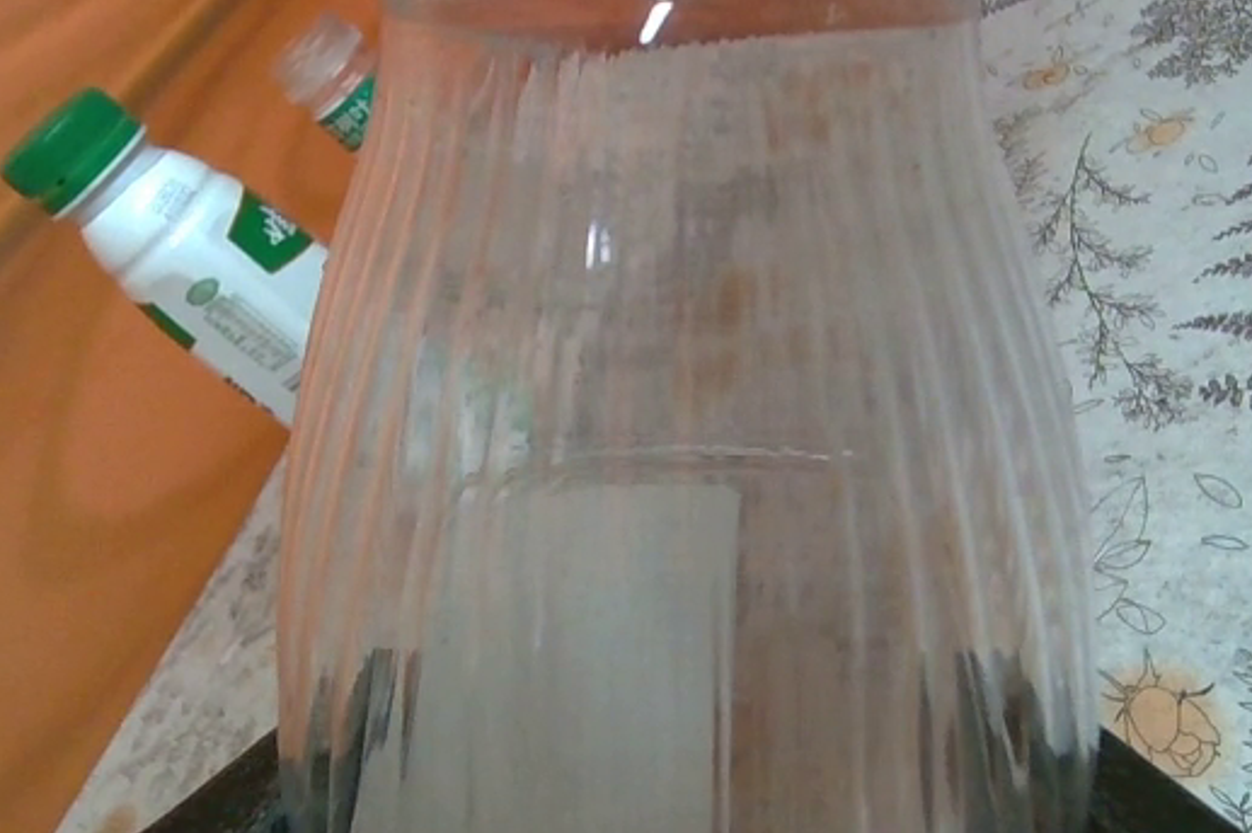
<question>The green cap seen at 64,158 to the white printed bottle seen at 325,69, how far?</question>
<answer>128mm</answer>
